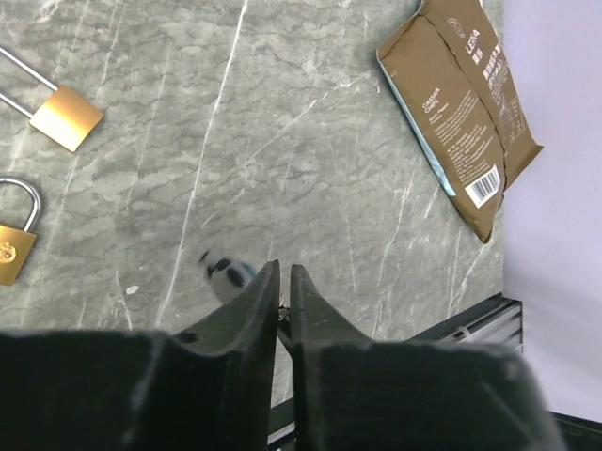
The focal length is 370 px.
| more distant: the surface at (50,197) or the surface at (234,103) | surface at (234,103) |
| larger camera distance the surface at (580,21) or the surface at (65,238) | surface at (580,21) |
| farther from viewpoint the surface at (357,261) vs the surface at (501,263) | surface at (501,263) |
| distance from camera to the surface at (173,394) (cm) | 3 |
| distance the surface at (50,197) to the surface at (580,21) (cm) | 63 |
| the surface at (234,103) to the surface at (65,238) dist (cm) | 15 |
